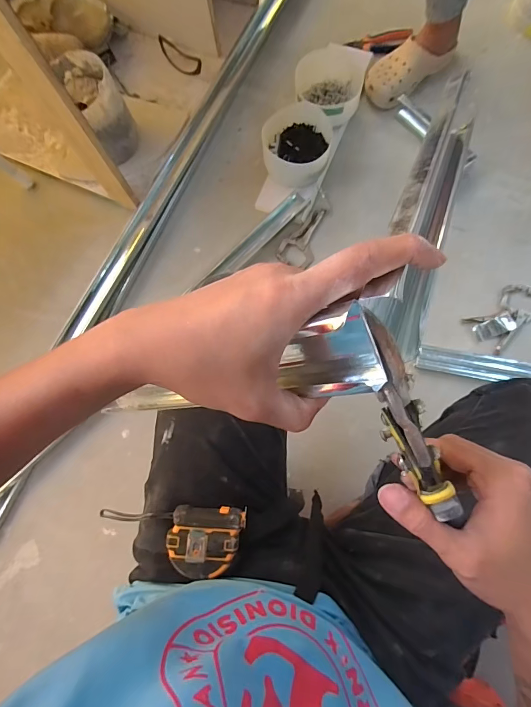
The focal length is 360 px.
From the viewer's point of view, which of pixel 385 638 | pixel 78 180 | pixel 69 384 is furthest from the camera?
pixel 78 180

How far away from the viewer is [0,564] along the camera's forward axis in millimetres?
704

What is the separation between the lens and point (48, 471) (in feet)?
2.441

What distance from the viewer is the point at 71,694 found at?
0.598 feet

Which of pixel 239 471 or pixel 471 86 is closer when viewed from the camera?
pixel 239 471

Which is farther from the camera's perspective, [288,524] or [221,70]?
[221,70]

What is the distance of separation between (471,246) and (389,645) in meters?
0.726

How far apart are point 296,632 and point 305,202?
76.4cm

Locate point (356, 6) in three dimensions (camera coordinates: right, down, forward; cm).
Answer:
(22.1, -84.5, 87.1)

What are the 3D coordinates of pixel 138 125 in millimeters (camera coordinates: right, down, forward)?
(-308, -554, 872)

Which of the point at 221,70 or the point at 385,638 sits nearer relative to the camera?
the point at 385,638

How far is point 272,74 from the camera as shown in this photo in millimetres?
902

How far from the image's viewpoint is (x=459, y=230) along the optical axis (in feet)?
2.504

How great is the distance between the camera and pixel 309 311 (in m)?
0.181

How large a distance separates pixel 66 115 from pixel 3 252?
36.7cm

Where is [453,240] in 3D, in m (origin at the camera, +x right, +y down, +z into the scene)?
(0.396, -0.239, 0.754)

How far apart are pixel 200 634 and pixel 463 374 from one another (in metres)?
0.648

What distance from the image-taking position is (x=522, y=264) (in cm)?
75.7

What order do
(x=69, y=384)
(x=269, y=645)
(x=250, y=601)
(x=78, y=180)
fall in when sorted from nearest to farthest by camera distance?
(x=69, y=384) < (x=269, y=645) < (x=250, y=601) < (x=78, y=180)

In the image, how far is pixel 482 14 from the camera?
89.2cm

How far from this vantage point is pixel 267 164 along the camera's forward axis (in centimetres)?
79.7

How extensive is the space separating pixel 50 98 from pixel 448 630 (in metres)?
0.903

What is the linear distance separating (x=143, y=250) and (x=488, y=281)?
2.483 feet
